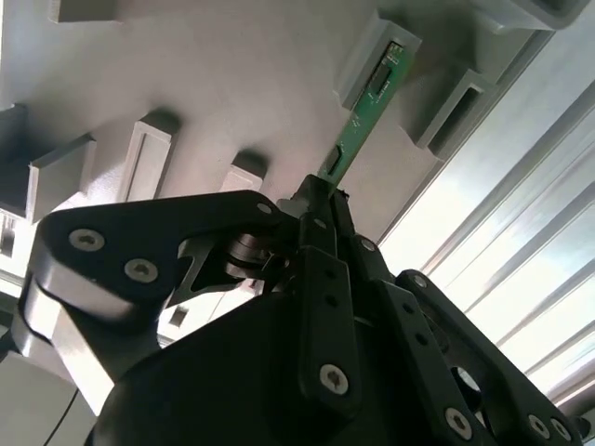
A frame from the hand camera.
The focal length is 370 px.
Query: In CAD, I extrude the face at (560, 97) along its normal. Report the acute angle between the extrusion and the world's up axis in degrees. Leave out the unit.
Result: 0
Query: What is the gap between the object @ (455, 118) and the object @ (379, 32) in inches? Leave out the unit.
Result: 0.8
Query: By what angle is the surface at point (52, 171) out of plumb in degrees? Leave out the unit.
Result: 3
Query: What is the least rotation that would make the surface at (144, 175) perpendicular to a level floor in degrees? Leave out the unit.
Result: 86
